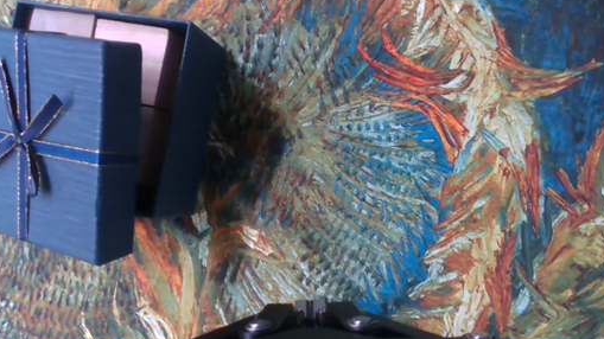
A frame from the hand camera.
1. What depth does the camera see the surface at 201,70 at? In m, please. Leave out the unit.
0.423
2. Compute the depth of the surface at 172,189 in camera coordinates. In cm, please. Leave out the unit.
41.3
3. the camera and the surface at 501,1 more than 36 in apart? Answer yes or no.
No.
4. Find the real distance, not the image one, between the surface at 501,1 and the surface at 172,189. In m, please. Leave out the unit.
0.295
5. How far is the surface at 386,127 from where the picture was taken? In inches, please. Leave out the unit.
16.9
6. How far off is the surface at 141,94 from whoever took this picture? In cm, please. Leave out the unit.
40.4
